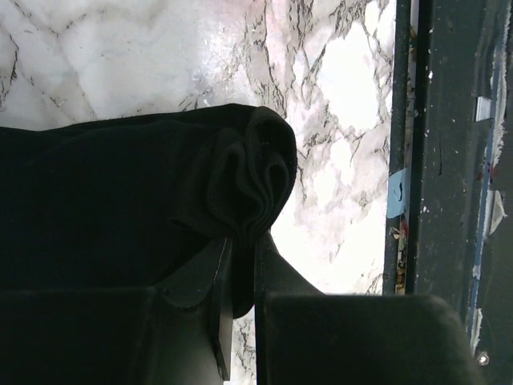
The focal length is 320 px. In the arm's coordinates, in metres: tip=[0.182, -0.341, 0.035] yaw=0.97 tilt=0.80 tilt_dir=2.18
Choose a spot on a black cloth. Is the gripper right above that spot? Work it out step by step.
Black cloth: pixel (109, 202)
Spot straight below the gripper: (234, 226)
Gap right in the image ≈ -0.057 m
Gap up in the image ≈ 0.019 m
Image right, in the arm's axes = (cos(yaw), sin(yaw)) = (cos(0.97), sin(0.97)) = (0.565, 0.825)
Image up, in the arm's axes = (-sin(yaw), cos(yaw)) = (-0.825, 0.565)
Move = gap right · image right + gap up · image up = -0.057 · (0.565, 0.825) + 0.019 · (-0.825, 0.565) = (-0.048, -0.036) m
Goal = tip + move = (0.182, -0.341) + (-0.048, -0.036) = (0.134, -0.377) m
Distance to move = √((-0.048)² + (-0.036)²) = 0.060 m
Lined up (within 0.02 m)? 0.060 ≥ 0.02, so no
